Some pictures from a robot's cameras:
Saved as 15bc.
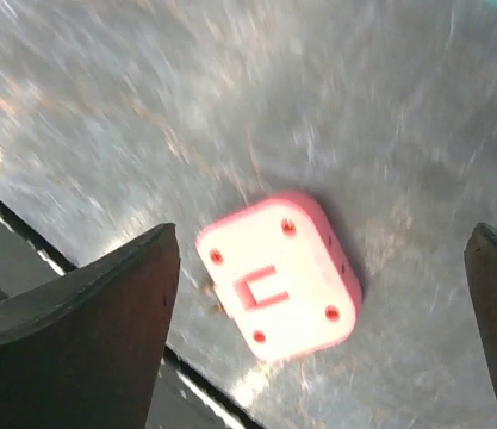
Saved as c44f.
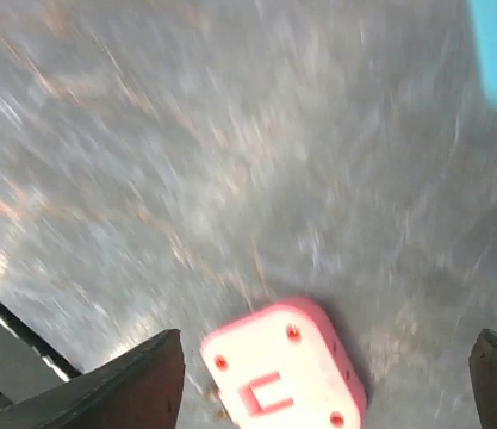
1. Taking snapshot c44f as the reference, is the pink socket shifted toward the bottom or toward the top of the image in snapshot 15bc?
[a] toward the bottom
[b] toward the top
b
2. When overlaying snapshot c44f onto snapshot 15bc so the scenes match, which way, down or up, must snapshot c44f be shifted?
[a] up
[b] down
a
